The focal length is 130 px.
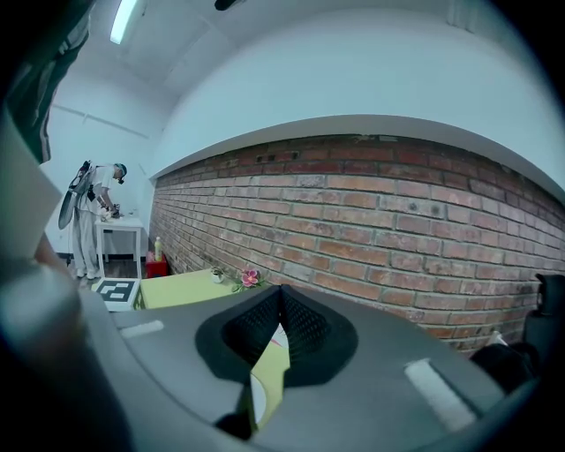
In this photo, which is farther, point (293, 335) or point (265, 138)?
point (265, 138)

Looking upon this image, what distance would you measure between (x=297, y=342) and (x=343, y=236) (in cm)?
39.4

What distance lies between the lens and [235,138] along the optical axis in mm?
524

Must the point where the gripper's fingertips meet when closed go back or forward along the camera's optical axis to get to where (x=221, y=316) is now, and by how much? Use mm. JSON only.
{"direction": "back", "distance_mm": 47}

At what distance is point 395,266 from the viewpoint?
1.091ft

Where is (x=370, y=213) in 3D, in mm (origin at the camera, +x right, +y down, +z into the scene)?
(280, -31, 385)

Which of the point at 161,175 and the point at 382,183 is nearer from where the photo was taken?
the point at 382,183

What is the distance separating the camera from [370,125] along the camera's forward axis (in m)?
0.315

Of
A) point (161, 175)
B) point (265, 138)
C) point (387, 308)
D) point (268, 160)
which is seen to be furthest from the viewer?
point (161, 175)

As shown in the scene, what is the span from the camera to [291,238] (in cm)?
50.3

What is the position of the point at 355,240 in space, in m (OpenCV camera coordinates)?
(0.233, 0.058, 0.400)

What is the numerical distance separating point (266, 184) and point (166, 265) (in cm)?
121.5

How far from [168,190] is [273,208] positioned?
4.934 feet

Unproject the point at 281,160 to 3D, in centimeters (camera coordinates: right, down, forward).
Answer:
(-0.9, -27.5, 55.6)

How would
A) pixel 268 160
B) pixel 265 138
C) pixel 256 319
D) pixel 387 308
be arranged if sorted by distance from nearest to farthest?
pixel 256 319
pixel 387 308
pixel 265 138
pixel 268 160

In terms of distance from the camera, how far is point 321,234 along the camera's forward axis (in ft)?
1.486

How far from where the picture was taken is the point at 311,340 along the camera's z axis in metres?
0.066

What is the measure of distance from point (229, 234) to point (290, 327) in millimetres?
646

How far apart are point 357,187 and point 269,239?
1.267 ft

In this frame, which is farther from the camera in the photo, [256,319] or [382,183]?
[382,183]

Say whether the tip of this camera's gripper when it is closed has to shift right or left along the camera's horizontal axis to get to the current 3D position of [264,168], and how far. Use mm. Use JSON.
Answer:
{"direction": "left", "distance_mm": 80}

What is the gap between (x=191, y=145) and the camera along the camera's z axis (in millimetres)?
739

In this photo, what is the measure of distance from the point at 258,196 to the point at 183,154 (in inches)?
29.84

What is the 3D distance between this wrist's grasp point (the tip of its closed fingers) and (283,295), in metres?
0.013

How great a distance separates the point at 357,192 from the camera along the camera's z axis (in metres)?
0.407

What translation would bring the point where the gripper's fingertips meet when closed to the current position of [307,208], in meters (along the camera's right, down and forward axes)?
(0.097, -0.104, 0.378)

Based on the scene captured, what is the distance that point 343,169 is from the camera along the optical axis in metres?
0.432
